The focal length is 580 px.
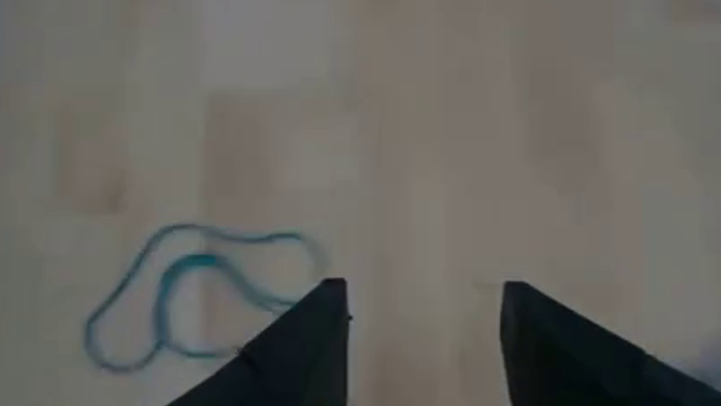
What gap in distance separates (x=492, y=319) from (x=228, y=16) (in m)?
0.22

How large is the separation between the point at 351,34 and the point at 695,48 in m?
0.19

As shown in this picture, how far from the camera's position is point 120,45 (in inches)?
13.15

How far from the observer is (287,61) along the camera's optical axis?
1.071 ft

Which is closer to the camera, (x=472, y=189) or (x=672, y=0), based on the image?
(x=472, y=189)

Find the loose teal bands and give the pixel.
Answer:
(202, 260)

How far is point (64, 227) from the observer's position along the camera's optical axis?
308 mm

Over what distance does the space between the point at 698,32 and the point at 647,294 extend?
5.96 inches

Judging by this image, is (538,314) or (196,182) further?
(196,182)

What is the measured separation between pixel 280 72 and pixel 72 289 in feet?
0.53

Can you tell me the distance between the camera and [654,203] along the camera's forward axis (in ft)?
0.97

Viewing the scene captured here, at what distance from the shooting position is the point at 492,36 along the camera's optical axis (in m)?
0.32

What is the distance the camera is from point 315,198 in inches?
12.02

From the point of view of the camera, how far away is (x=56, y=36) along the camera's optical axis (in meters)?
0.34

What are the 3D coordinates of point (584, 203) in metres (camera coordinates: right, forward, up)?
(0.116, 0.298, 0.000)

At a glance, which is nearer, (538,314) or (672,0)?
(538,314)

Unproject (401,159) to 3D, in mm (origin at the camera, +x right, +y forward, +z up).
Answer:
(22, 309, 23)

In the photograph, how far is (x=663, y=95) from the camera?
1.019 feet
